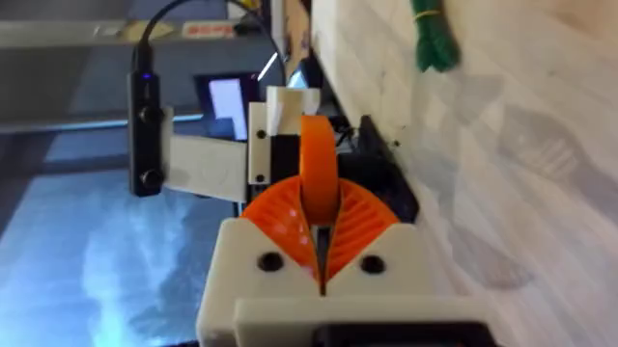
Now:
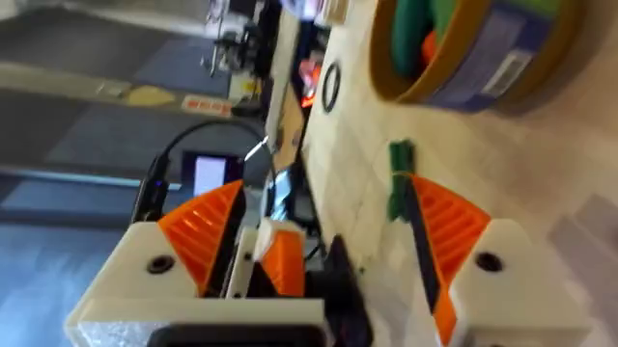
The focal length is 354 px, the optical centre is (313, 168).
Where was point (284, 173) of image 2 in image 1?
[298, 73]
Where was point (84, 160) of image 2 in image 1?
[104, 108]
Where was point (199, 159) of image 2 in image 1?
[212, 84]
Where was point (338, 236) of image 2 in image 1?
[365, 116]
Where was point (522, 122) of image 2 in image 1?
out of view
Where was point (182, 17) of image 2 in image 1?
out of view
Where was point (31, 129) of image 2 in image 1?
[44, 86]
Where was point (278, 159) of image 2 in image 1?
[290, 65]
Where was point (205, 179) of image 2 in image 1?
[224, 105]
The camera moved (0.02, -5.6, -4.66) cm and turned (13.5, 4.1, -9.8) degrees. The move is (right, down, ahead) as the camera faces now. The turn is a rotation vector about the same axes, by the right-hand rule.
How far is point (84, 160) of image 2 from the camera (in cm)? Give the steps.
Match in image 1: (104, 108)
Lens distortion: small
With the camera's turn undone = (104, 108) rotated by (-13.5, -4.1, 9.8) degrees = (81, 153)
Parallax in y = 153 - 160 = -7 px, too small to triangulate
Depth by eye ≈ 306.6 cm
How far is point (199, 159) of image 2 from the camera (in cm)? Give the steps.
Match in image 1: (212, 84)
Lens distortion: small
With the camera's turn undone = (212, 84) rotated by (-13.5, -4.1, 9.8) degrees = (197, 150)
Parallax in y = 150 - 159 = -9 px, too small to triangulate
Depth by eye ≈ 204.8 cm
